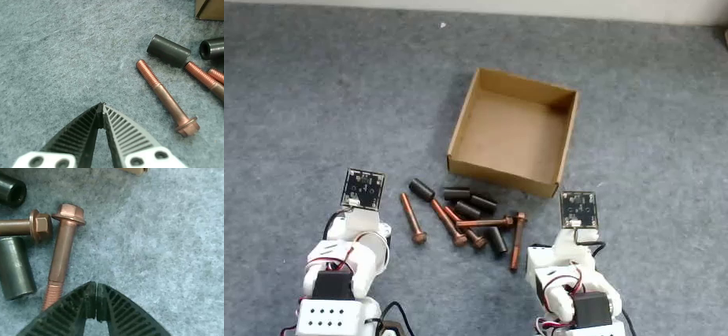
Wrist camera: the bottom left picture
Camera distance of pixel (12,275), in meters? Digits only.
0.129
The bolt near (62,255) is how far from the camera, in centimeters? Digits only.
12.7
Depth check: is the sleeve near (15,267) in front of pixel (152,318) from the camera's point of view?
No.
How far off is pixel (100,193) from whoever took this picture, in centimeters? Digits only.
14.6
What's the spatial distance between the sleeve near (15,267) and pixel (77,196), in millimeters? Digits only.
58
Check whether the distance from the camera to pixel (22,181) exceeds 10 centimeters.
Yes.
